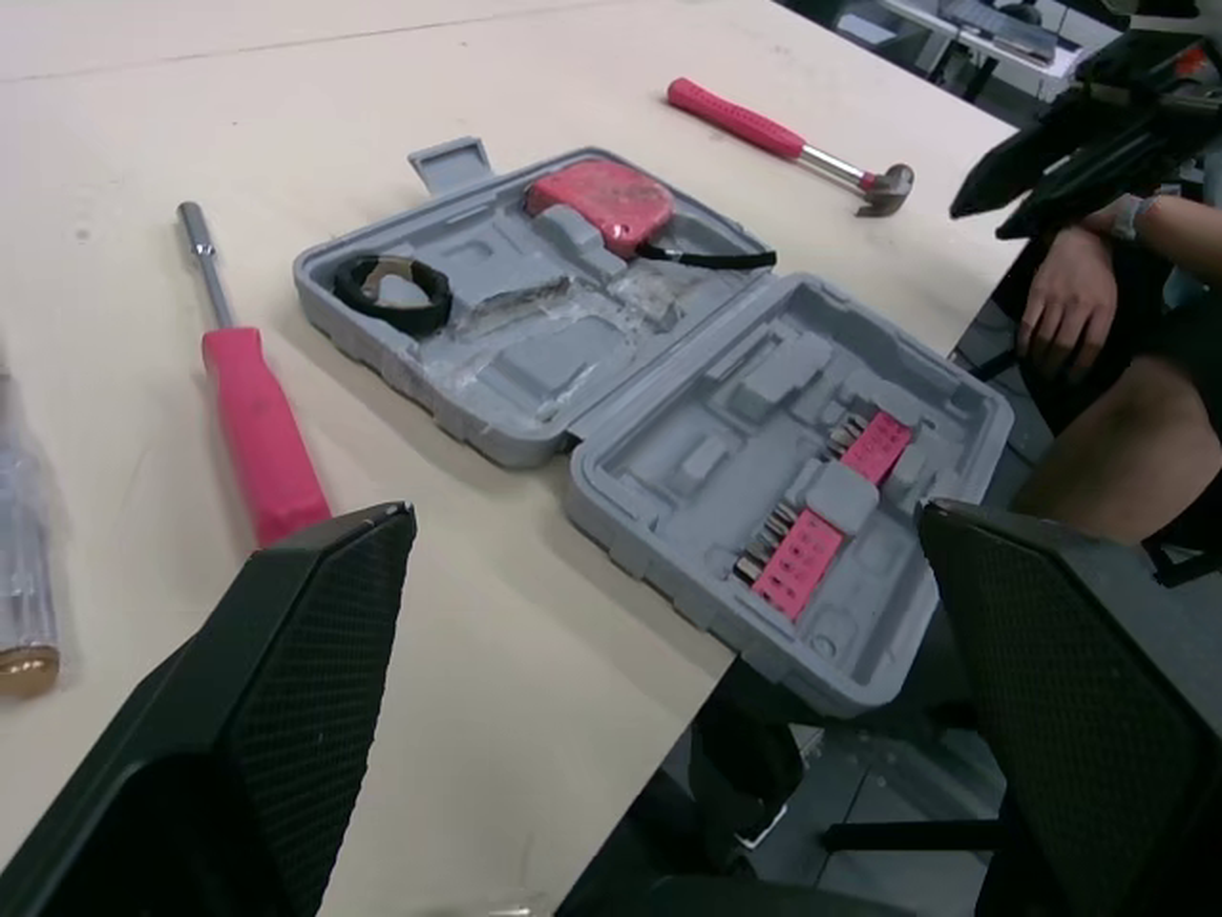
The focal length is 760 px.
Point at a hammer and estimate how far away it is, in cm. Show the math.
Position in the image: (884, 191)
Edge pixels: (703, 120), (904, 198)
Span in pixels = √((904 - 703)² + (198 - 120)²) = 216 px
Actual span ≈ 14.9 cm
Depth = focal length · actual span / span in pixels = 760 · 14.9 / 216 = 52.4 cm
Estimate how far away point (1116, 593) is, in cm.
6.7
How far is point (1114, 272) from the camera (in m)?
0.680
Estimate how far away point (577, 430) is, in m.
0.261
